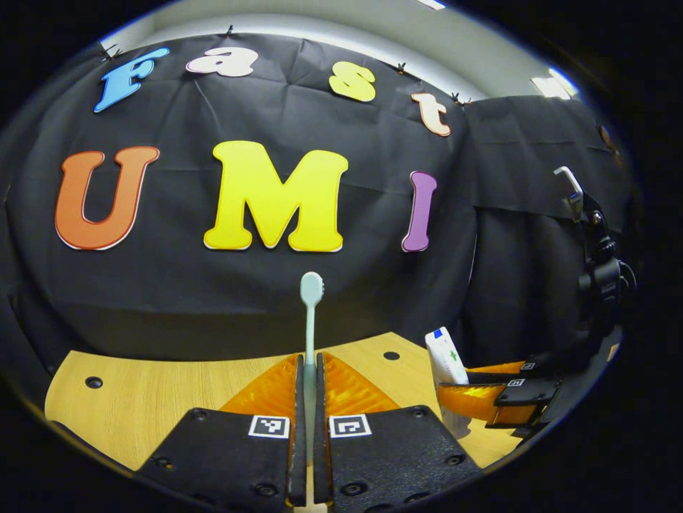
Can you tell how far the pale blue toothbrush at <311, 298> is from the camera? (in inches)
about 6.4 inches
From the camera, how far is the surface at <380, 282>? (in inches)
about 27.6 inches
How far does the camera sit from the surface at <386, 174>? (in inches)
about 26.4 inches
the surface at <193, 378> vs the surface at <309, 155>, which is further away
the surface at <309, 155>
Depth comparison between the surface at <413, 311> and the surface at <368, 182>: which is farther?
the surface at <413, 311>
